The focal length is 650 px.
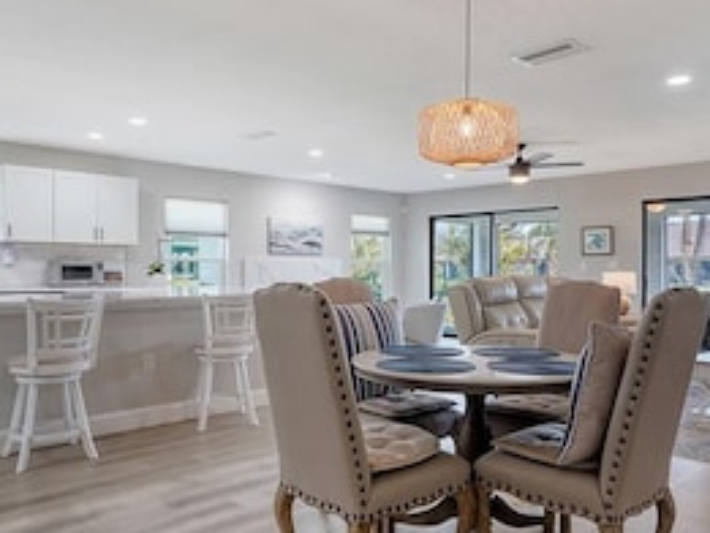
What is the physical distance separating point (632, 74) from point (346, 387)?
135 inches

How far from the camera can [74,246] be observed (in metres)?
7.45

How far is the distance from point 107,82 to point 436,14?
2.54 meters

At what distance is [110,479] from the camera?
3561 millimetres

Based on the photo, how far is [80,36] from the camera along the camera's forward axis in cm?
374

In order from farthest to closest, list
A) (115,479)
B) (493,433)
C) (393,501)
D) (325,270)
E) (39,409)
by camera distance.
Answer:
(325,270)
(39,409)
(115,479)
(493,433)
(393,501)

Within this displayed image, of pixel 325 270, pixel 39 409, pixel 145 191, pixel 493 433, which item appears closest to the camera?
pixel 493 433

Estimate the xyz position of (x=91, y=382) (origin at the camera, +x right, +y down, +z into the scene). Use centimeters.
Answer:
(-180, 79, 451)

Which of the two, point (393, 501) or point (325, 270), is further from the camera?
point (325, 270)

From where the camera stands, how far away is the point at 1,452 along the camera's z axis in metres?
4.04

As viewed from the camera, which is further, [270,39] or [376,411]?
[270,39]

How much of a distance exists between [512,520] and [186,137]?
520 centimetres

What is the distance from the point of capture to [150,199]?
8.13 m

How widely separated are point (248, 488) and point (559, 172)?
678 centimetres

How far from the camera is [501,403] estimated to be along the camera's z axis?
3.04m

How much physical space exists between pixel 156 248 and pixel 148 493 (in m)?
5.21

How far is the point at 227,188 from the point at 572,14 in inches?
247

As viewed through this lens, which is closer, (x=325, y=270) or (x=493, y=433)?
(x=493, y=433)

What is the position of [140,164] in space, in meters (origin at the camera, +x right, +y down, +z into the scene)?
(-2.61, -1.24, 7.99)

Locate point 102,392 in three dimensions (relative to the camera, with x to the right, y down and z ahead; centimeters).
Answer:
(-175, 88, 455)

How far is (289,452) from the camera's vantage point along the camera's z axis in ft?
7.37

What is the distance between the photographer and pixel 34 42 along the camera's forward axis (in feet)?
12.6

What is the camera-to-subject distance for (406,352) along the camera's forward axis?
3017 millimetres
